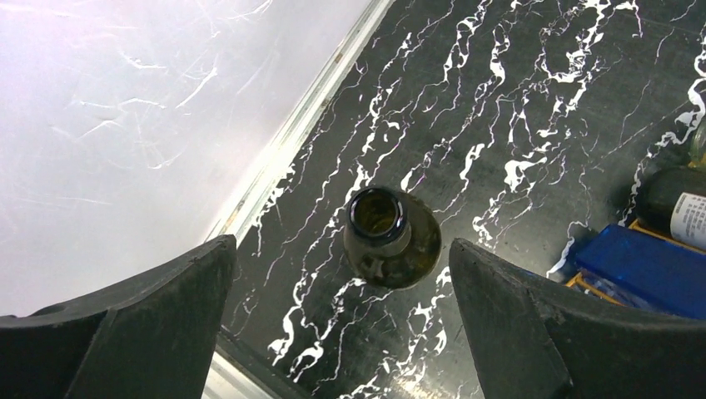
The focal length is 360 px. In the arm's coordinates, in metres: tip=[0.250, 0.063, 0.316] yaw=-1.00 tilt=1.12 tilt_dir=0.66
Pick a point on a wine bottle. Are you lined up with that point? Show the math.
Wine bottle: pixel (391, 240)
Going straight down, the gripper lands at: (369, 264)
Gap right in the picture ≈ 0.020 m
Gap up in the picture ≈ 0.005 m
Picture right, in the arm's axes = (cos(yaw), sin(yaw)) = (cos(-1.00), sin(-1.00)) = (0.540, -0.841)
Picture up, in the arm's axes = (-sin(yaw), cos(yaw)) = (0.841, 0.540)
Move = gap right × picture right + gap up × picture up = 0.020 × (0.540, -0.841) + 0.005 × (0.841, 0.540) = (0.015, -0.014) m
New position = tip + move = (0.250, 0.063) + (0.015, -0.014) = (0.265, 0.049) m
Distance to move = √(0.015² + (-0.014)²) = 0.021 m
Lined up (within 0.02 m)? 0.021 ≥ 0.02, so no
